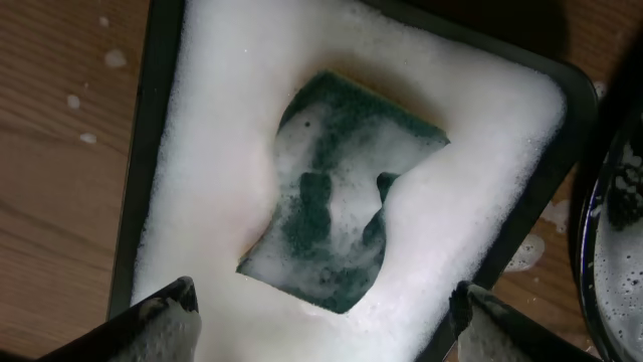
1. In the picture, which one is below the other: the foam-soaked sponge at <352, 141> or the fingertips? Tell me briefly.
The fingertips appear below the foam-soaked sponge at <352, 141> in the picture.
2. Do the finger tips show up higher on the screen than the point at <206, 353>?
Yes.
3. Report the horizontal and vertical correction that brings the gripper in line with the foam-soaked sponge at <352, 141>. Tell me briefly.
Move 0.01 m right and 0.02 m up.
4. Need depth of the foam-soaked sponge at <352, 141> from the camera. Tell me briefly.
Roughly 0.15 m from the viewpoint.
